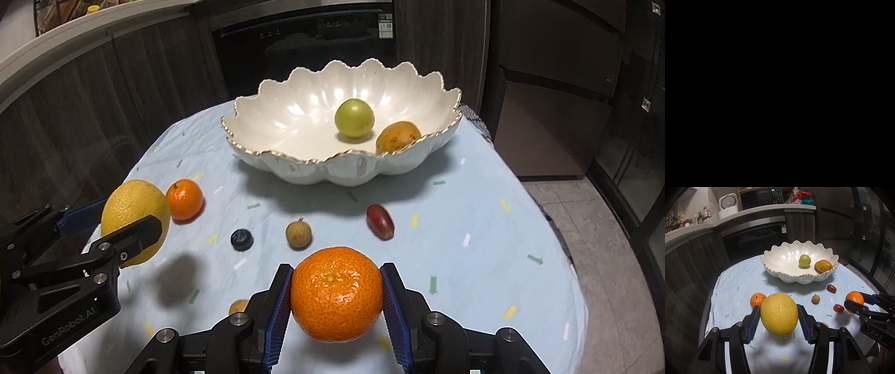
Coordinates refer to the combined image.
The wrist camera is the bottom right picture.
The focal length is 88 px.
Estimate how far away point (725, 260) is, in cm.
70.5
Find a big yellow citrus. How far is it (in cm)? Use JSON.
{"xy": [779, 315], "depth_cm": 9.7}
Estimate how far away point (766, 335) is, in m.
0.168
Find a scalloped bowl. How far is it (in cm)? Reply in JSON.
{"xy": [774, 254], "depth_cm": 37.2}
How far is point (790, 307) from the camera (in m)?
0.106
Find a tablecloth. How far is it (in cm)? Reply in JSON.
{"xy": [739, 287], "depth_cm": 29.6}
